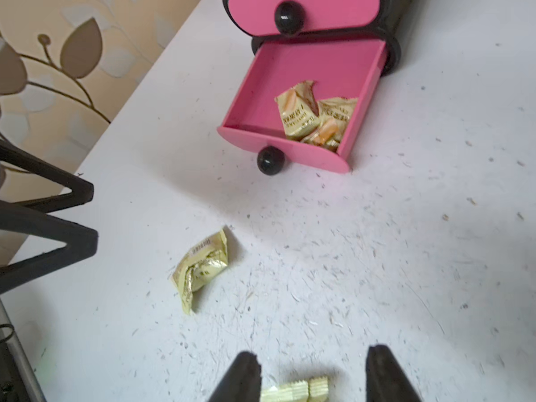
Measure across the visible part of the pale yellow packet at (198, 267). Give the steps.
True size: about 3.6 cm
Endpoints: (184, 256), (212, 278)
Apparent size = sqrt((212 - 184)^2 + (278 - 256)^2) = 36 px
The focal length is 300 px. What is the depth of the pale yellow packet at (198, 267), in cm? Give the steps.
Depth = focal length * true size / apparent size = 300 * 3.6 / 36 = 30.0 cm
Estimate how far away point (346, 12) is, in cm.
29.5
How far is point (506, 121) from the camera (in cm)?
26.8
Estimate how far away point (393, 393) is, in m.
0.073
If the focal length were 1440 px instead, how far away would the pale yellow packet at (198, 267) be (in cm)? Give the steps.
Depth = focal length * true size / apparent size = 1440 * 3.6 / 36 = 144.0 cm
